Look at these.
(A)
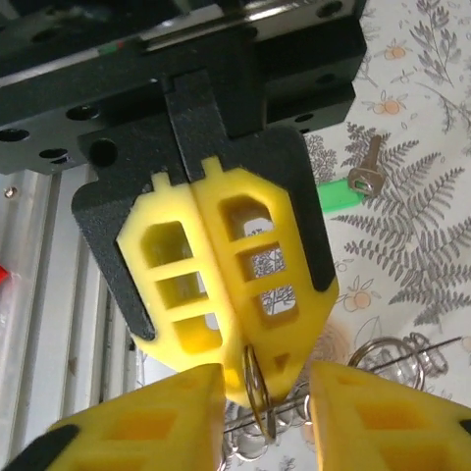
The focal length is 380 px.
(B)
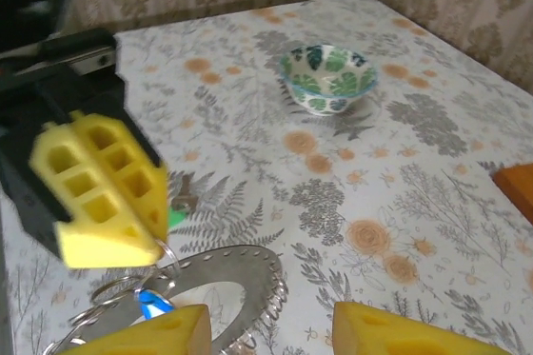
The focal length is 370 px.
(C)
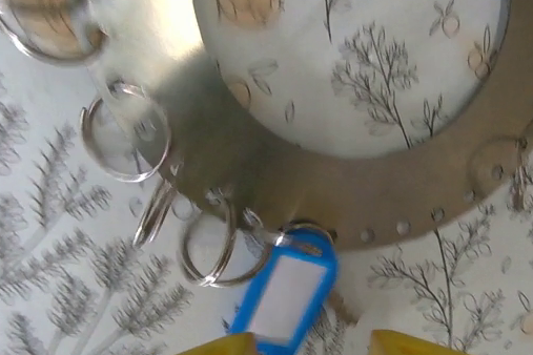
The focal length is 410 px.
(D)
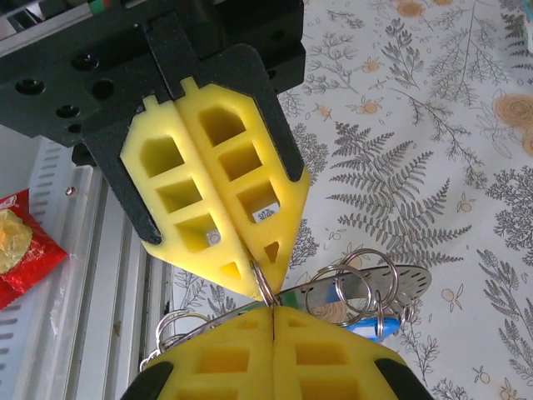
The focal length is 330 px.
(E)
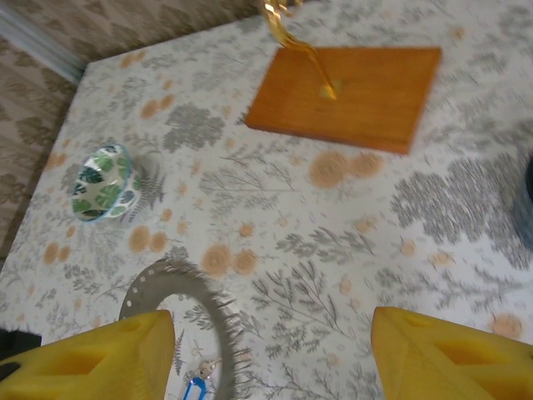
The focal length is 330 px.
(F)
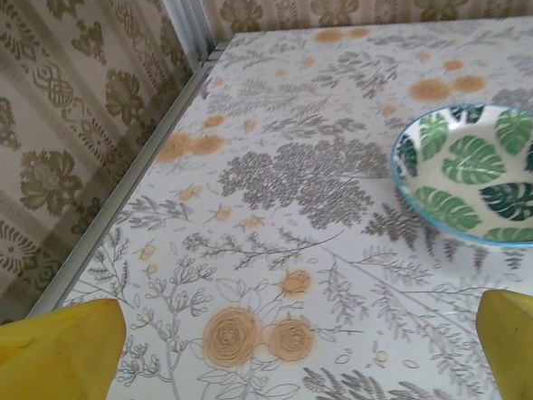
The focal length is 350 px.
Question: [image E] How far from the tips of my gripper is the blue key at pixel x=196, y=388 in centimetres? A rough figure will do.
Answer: 32

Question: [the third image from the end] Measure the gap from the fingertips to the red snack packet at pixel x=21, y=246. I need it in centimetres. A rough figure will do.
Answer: 26

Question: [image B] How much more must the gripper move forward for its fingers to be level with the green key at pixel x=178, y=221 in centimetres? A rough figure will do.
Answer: 24

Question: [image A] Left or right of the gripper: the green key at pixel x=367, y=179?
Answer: right

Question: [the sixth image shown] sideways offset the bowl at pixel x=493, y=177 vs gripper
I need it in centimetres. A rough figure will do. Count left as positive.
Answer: -15

